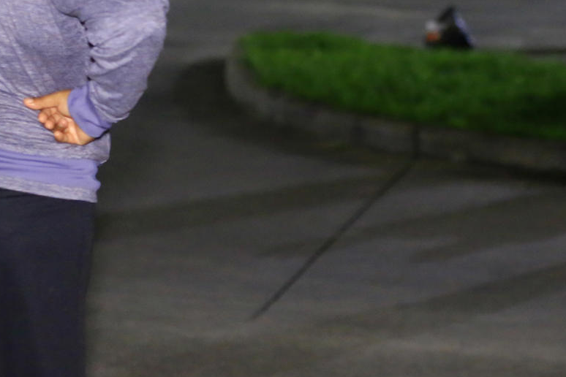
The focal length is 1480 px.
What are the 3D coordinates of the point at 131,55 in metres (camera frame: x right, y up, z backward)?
(-0.30, 0.27, -3.03)

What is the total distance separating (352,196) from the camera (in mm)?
8715

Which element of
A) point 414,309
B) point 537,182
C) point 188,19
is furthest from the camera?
point 188,19

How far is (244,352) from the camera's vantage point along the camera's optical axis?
599 cm

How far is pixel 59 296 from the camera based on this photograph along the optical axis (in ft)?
10.4

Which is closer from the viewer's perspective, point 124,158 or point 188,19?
point 124,158

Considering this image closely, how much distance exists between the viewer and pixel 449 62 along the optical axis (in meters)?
12.3

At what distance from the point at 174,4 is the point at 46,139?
14256mm

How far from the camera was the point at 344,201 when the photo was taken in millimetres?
8594

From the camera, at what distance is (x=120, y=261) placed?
7.34 m

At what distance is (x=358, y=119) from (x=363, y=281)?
3.22 m

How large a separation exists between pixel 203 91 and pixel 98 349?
623cm

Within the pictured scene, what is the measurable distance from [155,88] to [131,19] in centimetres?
936

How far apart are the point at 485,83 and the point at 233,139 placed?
220cm

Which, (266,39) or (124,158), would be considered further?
(266,39)

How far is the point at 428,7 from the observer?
17282mm

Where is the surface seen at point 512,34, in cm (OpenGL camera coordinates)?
(238, 160, -1525)

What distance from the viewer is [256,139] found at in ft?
34.0

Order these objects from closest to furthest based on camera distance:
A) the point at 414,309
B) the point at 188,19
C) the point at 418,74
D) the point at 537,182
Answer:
the point at 414,309
the point at 537,182
the point at 418,74
the point at 188,19

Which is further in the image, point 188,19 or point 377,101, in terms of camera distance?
point 188,19

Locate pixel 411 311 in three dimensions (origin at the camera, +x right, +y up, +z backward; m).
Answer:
(0.57, -0.55, -6.56)

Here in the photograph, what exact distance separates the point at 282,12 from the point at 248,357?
36.6 feet

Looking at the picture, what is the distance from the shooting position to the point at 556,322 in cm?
640
